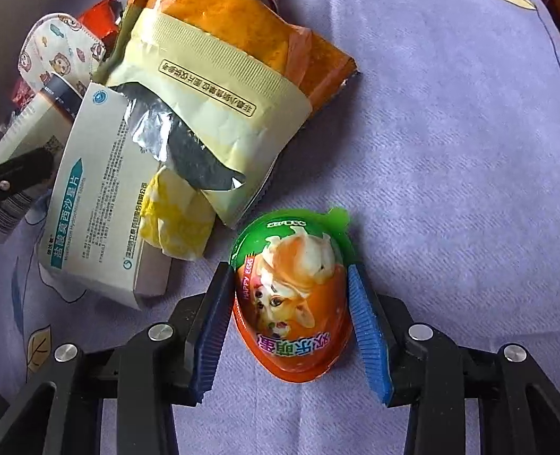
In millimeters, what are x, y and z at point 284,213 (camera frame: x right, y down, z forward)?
(2, -5, 129)

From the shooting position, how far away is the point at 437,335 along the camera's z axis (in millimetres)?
76

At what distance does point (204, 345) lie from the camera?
0.263ft

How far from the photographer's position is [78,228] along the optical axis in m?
0.14

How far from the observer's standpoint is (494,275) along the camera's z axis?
122mm

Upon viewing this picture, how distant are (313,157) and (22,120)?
16.9cm

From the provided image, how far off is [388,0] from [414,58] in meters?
0.05

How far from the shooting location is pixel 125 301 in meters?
0.15

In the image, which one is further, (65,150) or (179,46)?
(65,150)

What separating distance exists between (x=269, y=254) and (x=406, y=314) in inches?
1.93

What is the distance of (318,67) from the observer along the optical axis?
0.14 metres

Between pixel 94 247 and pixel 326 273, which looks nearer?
pixel 326 273

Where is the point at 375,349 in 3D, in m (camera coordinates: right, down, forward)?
(0.025, 0.033, 0.081)

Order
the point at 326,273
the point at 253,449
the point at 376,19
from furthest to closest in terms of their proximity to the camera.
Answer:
the point at 376,19, the point at 253,449, the point at 326,273

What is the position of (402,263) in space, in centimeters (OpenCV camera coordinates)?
(5.3, 1.6, 13.5)

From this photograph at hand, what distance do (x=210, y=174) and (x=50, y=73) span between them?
0.16 metres

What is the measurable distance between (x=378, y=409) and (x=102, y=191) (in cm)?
16.5

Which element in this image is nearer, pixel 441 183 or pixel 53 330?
pixel 441 183

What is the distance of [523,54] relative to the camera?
13.4cm

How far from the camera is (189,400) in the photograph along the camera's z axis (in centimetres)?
6.9

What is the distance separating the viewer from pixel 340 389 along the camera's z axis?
130mm

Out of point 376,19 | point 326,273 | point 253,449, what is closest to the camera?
point 326,273

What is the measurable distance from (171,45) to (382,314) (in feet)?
0.41
